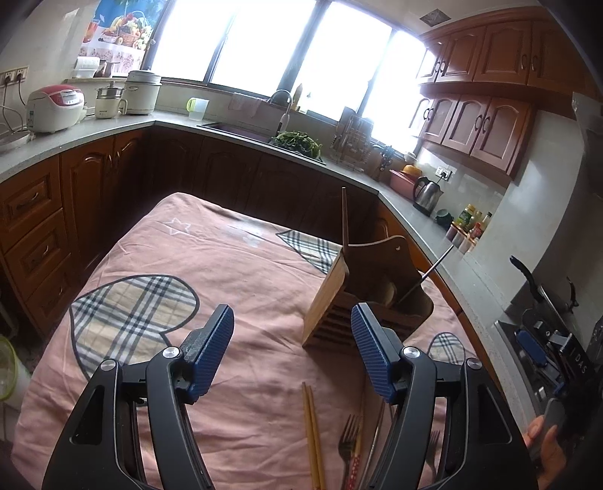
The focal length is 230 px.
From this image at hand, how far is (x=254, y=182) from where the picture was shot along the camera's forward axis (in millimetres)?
1286

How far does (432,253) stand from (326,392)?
2.260 ft

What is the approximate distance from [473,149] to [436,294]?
2.880 feet

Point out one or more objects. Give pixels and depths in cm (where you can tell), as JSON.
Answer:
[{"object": "dark wooden handle", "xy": [345, 215]}, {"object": "pink cloth-covered table", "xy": [234, 264], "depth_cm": 40.4}, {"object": "wooden utensil holder", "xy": [339, 302], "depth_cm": 26.6}, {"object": "sink", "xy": [241, 130]}, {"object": "thin metal rod", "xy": [433, 267], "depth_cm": 30.7}, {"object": "kettle", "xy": [428, 194], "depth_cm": 130.5}]

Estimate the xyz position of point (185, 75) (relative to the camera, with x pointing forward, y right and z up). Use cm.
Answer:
(147.0, -92.1, 150.9)

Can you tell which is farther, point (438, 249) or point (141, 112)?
point (141, 112)

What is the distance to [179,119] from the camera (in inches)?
47.96

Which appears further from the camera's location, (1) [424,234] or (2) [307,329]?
(1) [424,234]

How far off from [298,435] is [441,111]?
71.38 inches

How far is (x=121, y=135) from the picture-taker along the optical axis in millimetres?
817

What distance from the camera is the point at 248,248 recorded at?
458 millimetres

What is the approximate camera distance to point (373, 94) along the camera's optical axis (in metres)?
1.60

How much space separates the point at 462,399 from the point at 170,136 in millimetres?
1473

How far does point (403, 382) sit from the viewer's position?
6.4 centimetres

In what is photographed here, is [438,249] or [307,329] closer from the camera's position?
[307,329]

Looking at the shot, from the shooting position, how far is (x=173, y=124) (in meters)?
1.08

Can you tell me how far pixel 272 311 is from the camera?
34.8 centimetres

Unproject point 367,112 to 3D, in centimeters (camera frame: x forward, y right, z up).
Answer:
(168.7, 66.6, 115.8)
